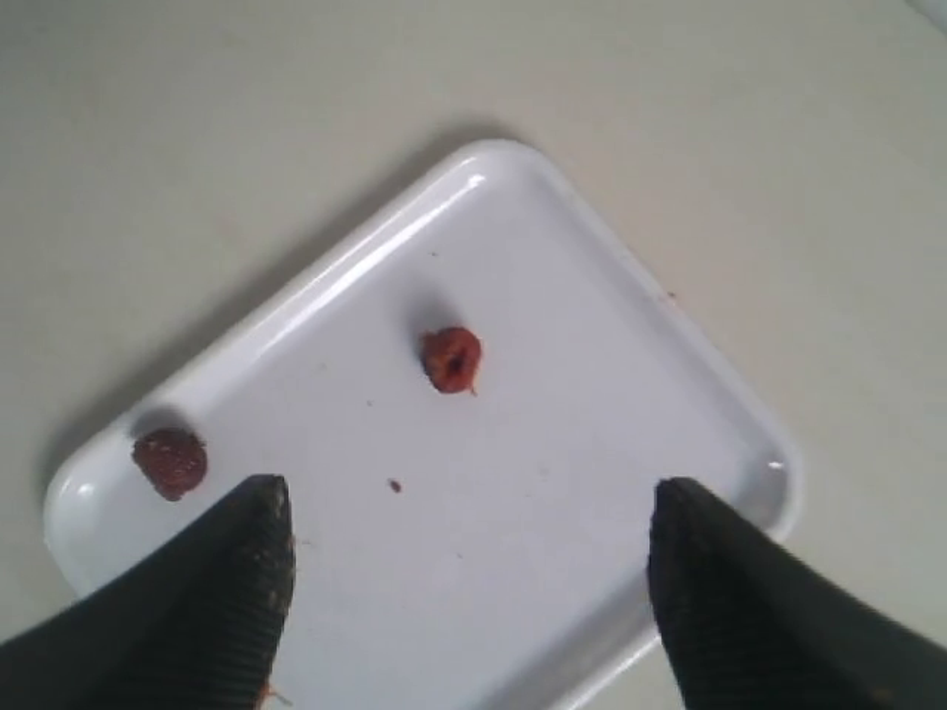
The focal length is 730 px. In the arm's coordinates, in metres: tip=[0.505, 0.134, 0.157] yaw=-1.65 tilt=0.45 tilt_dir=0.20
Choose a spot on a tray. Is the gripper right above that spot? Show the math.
Tray: at (481, 585)
Going straight down, the gripper lands at: (518, 436)
Error right in the image ≈ -0.013 m
Error up in the image ≈ -0.058 m
Image right, in the arm's axes = (cos(yaw), sin(yaw)) = (cos(-1.65), sin(-1.65)) = (-0.079, -0.997)
Image up, in the arm's axes = (-sin(yaw), cos(yaw)) = (0.997, -0.079)
Move = error right · image right + error up · image up = -0.013 · (-0.079, -0.997) + (-0.058) · (0.997, -0.079) = (-0.057, 0.018) m
Target = tip + move = (0.505, 0.134) + (-0.057, 0.018) = (0.448, 0.152) m
Distance to move = √((-0.057)² + 0.018²) = 0.060 m
Lined up (within 0.02 m)? 0.060 ≥ 0.02, so no
